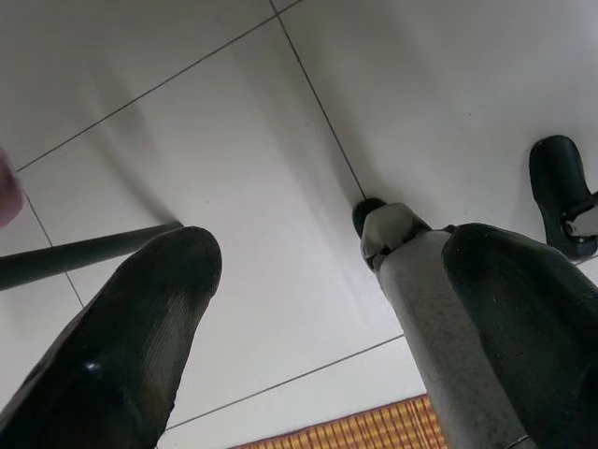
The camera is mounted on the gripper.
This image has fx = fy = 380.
**Question:** The point at [409, 105] is how far from the camera? In inches, please. Format: JSON
**Answer:** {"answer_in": 23}

**Question:** From this vantage point, how far off is the point at [301, 431]? In inches, please. Format: JSON
**Answer:** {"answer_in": 27}

**Question:** Need to know if the point at [208, 406] is further from the camera than the point at [491, 232]. Format: JSON
**Answer:** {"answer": true}

**Question:** How far is the point at [503, 385] from me, looking through this camera? In inches, please. Format: JSON
**Answer:** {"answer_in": 3}

